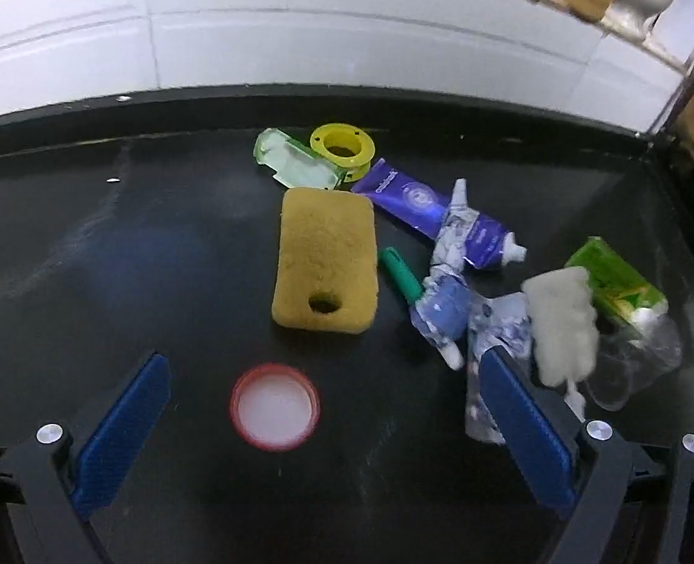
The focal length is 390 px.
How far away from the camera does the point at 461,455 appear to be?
0.230 meters

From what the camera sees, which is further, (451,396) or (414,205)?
(414,205)

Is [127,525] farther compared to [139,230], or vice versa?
[139,230]

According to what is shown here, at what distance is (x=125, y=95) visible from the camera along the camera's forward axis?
27.0 centimetres

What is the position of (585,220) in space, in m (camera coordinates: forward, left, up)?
(0.357, -0.259, 0.060)

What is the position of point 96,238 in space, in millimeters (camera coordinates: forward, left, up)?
(248, 190, 29)

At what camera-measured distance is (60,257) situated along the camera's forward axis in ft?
0.769

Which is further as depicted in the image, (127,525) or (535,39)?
(535,39)

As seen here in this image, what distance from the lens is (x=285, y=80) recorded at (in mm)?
301

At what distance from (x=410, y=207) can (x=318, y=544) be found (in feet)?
0.829

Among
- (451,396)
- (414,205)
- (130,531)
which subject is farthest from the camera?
(414,205)

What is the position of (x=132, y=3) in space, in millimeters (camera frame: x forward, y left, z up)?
(199, 158, 205)

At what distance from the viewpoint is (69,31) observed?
19.8 centimetres

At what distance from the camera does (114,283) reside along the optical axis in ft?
0.777

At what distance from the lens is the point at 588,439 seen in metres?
0.069

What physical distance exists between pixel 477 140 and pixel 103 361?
1.302 ft

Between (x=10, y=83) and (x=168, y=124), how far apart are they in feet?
0.555

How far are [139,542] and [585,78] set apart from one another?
0.576 m

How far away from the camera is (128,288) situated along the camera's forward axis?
23.8 cm

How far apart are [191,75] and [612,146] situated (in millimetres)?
529

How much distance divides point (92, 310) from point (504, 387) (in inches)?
9.90

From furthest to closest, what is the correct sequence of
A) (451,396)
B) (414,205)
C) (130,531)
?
(414,205), (451,396), (130,531)

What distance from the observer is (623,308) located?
0.973 ft
